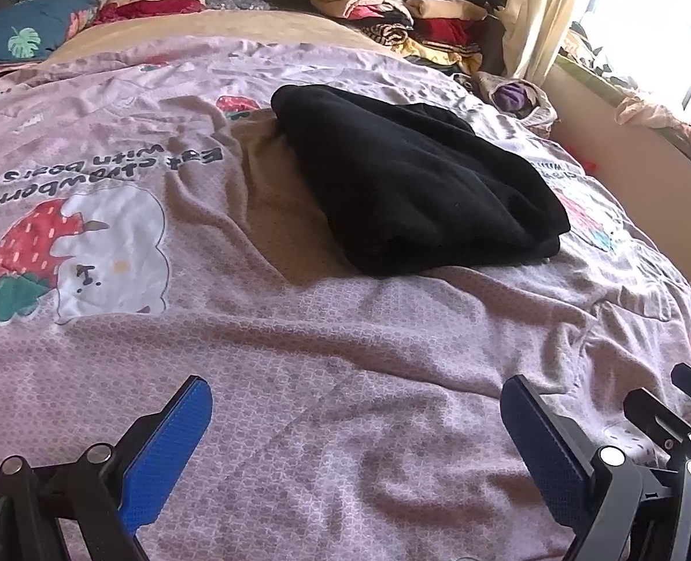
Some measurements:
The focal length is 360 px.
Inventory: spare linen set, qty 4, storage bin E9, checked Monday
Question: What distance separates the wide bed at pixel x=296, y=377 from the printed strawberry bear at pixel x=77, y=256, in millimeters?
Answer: 167 mm.

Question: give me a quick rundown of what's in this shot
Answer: A gripper with blue pads is over a bed with a pinkish patterned sheet, with a folded black cloth on it and piles of fabric in the background.

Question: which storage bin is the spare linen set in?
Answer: The spare linen set is in bin E9.

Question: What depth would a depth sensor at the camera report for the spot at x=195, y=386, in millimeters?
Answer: 99 mm.

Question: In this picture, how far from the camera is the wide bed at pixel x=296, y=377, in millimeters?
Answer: 162 mm.

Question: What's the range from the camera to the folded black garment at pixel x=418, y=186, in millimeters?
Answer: 212 mm.

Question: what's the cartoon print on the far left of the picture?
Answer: a white bear with a strawberry

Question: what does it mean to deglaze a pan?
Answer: loosening browned bits with liquid

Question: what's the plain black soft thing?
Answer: folded cloth or garment

